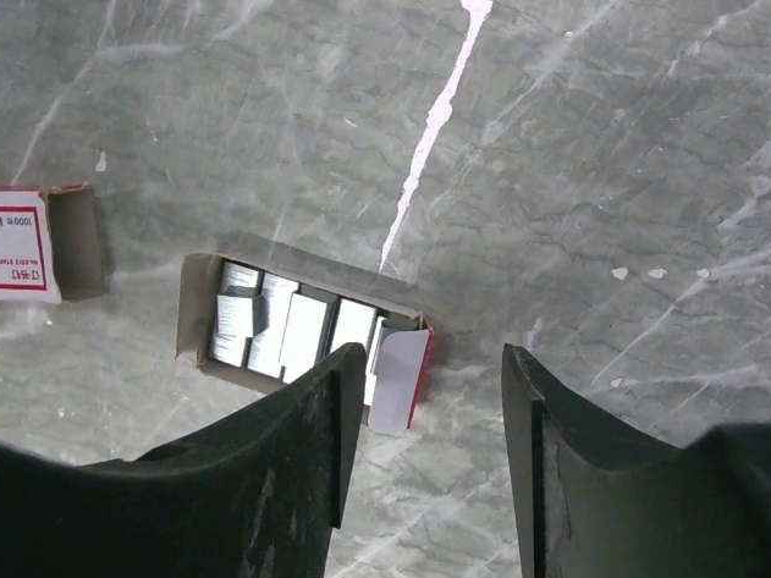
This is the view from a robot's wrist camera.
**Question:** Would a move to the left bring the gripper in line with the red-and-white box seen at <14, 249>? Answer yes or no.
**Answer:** Yes

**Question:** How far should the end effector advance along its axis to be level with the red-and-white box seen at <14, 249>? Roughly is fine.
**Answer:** Approximately 4 cm

